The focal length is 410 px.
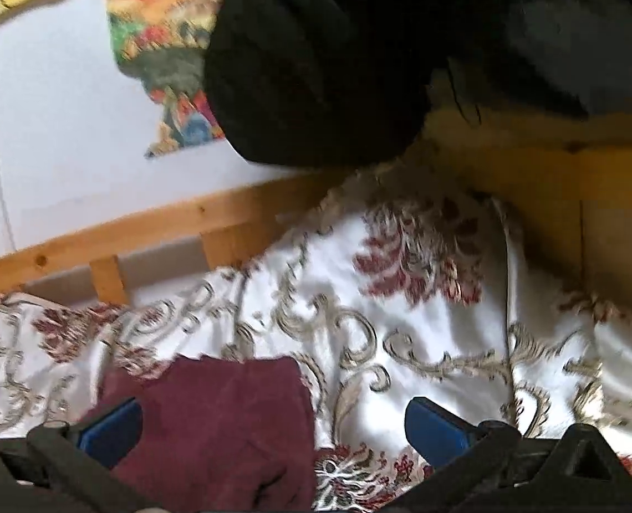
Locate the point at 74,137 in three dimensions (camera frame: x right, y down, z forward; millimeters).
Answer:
(-412, -220, 609)

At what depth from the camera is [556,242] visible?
1.257 feet

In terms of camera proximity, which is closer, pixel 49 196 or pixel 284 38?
pixel 284 38

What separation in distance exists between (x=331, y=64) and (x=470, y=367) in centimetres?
28.4

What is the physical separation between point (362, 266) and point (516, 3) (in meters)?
0.299

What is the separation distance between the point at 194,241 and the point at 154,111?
0.242 m

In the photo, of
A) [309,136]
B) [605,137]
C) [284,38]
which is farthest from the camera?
[309,136]

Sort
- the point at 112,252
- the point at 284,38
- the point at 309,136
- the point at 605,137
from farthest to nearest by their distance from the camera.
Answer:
1. the point at 112,252
2. the point at 309,136
3. the point at 284,38
4. the point at 605,137

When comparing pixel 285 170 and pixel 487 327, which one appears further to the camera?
pixel 285 170

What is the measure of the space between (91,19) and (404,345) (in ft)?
2.411

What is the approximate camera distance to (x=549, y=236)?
391 millimetres

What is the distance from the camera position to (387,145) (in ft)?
1.348

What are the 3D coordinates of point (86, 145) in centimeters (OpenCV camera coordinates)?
(-38.9, -20.4, 61.6)

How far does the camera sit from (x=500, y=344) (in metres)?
0.313

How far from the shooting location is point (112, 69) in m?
0.602

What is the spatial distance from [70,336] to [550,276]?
63.6 cm

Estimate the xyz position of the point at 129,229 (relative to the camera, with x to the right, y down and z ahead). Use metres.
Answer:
(-0.286, -0.047, 0.591)

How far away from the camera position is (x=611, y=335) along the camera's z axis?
24.3 cm

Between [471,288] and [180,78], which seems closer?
[471,288]

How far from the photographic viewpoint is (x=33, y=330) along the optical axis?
0.521 meters

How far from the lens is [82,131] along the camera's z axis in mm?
610

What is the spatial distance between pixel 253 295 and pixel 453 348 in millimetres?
257

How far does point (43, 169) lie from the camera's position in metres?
0.603
